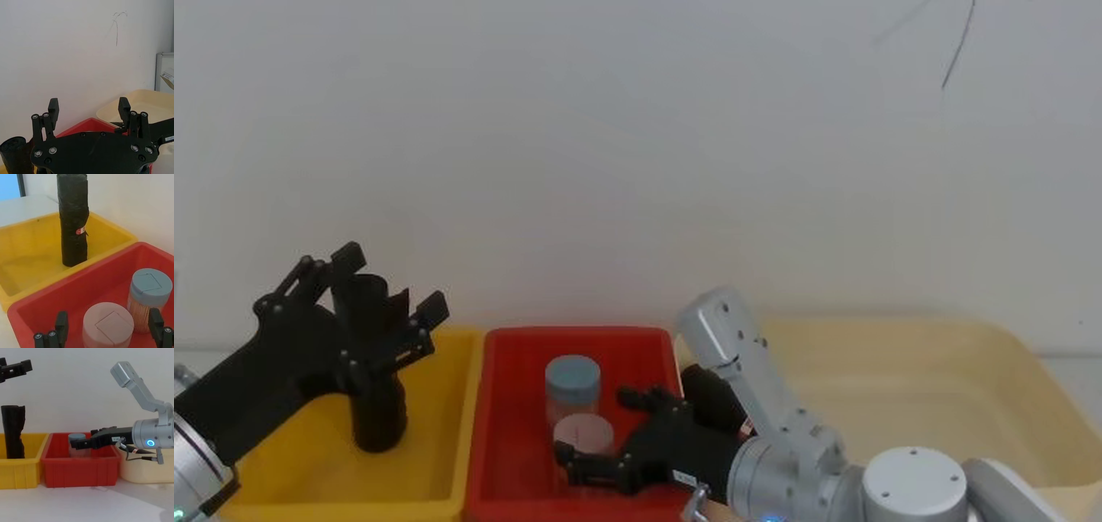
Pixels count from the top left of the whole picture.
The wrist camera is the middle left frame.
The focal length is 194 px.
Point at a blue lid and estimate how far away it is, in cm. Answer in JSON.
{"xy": [152, 285], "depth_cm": 22.9}
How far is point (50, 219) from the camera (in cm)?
38.8
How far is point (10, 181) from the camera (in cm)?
79.8
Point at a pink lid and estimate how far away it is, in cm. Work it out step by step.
Location: (108, 326)
Opposite edges: (82, 330), (133, 326)
Size in pixels = √((133 − 82)² + (330 − 326)²) = 51 px
True size ≈ 4.8 cm
Distance = focal length × true size ÷ size in pixels = 194 × 4.8 ÷ 51 = 18.3 cm
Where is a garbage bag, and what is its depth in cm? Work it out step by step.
Location: (73, 217)
Opposite edges: (60, 219), (88, 218)
Size in pixels = √((88 − 60)² + (219 − 218)²) = 28 px
True size ≈ 4.6 cm
Distance = focal length × true size ÷ size in pixels = 194 × 4.6 ÷ 28 = 31.9 cm
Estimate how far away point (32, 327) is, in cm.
23.4
